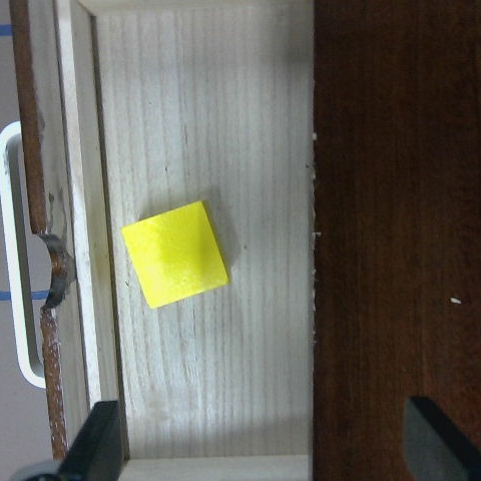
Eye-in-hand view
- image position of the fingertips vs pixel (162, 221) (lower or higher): lower
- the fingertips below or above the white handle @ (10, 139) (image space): below
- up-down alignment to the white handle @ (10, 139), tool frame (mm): up by 105
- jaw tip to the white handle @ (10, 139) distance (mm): 216
